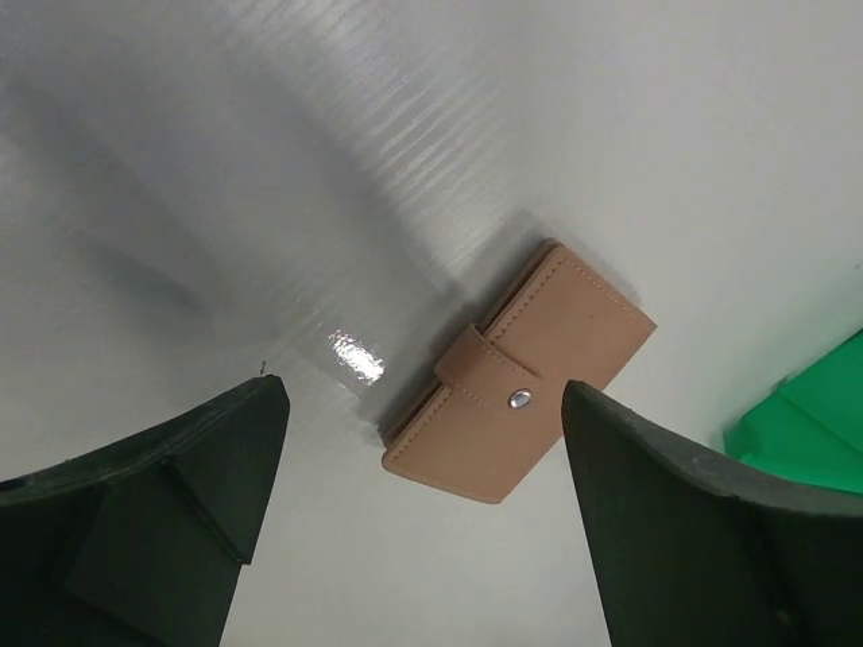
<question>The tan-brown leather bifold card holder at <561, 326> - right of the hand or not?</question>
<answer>Yes</answer>
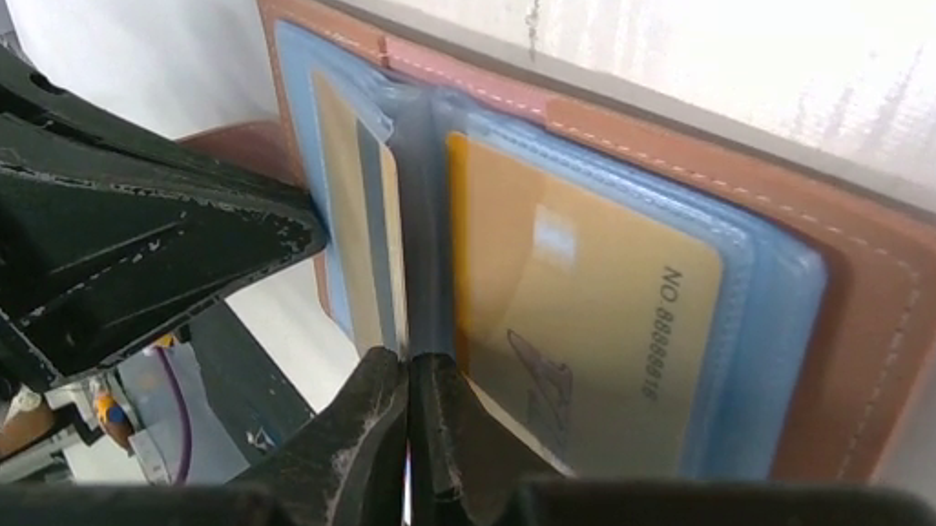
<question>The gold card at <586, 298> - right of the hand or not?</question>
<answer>Yes</answer>
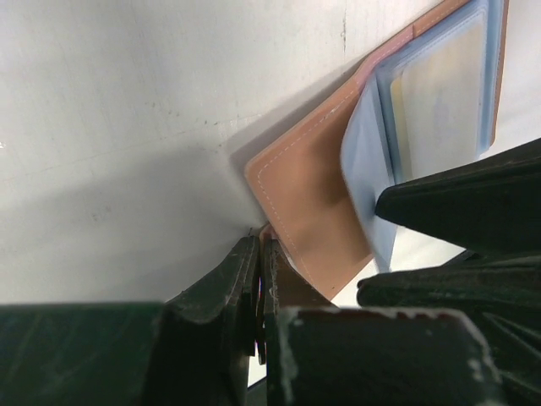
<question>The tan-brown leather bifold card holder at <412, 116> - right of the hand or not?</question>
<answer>Yes</answer>
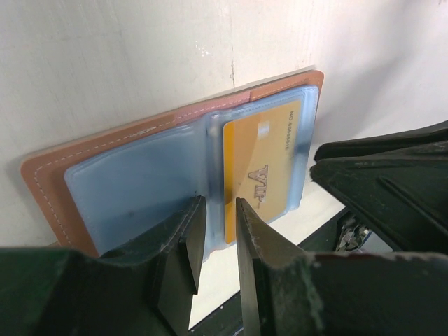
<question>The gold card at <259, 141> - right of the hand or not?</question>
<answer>Yes</answer>
